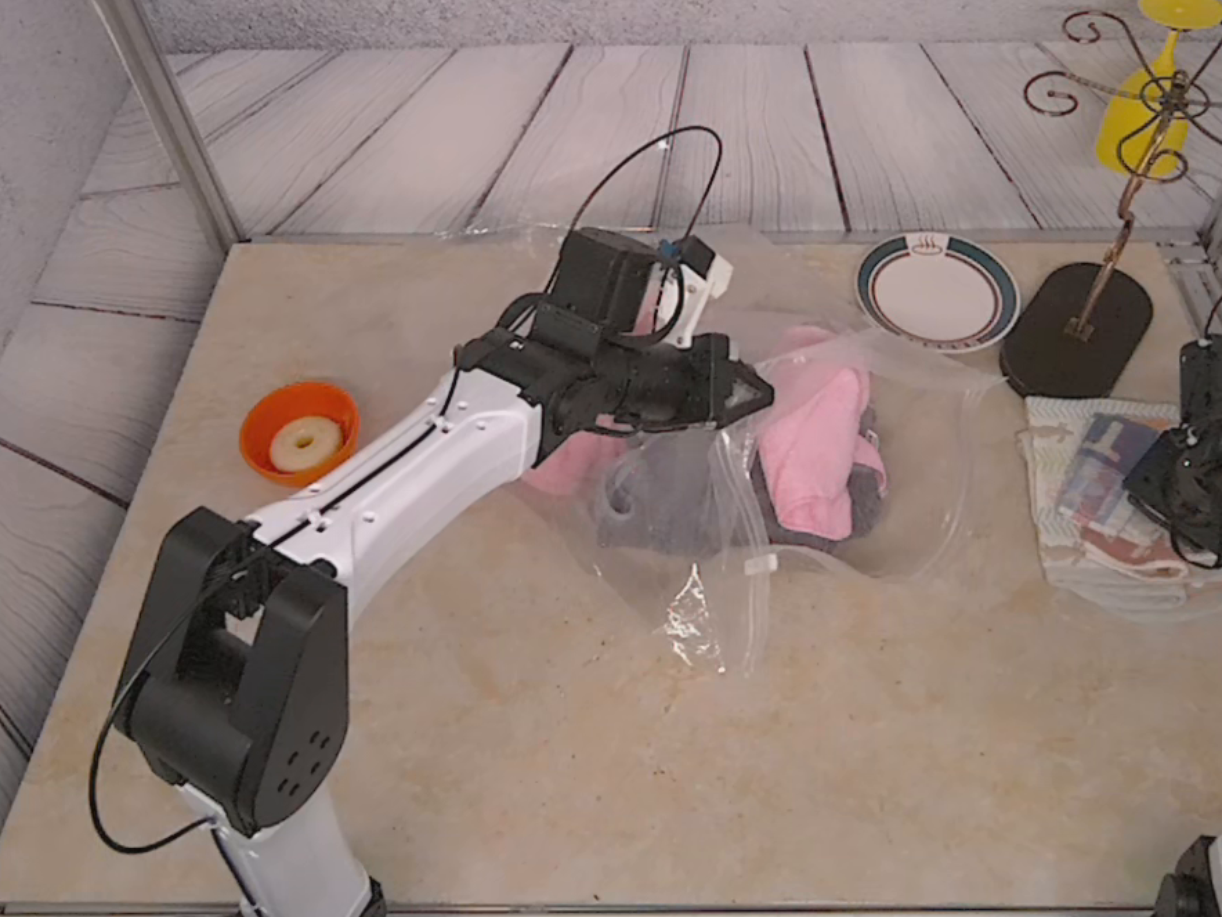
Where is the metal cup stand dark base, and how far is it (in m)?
(1096, 317), 1.111 m
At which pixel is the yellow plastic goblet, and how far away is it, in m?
(1146, 125), 0.892 m
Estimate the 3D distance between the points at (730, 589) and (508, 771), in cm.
24.0
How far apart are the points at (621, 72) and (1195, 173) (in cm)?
67.7
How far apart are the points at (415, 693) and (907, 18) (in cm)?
79.3
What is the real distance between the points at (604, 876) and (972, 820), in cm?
29.1
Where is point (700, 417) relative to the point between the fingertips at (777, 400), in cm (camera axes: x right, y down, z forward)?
-6.4, 0.5, -8.6
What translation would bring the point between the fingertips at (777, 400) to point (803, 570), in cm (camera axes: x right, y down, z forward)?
2.4, 14.1, 2.4
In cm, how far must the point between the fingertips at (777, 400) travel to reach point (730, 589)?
15.3
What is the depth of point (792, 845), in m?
0.813
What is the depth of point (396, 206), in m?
1.245
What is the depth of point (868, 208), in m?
1.249
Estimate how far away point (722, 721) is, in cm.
87.5
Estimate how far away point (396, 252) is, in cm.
122.9
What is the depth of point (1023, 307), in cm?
114.6
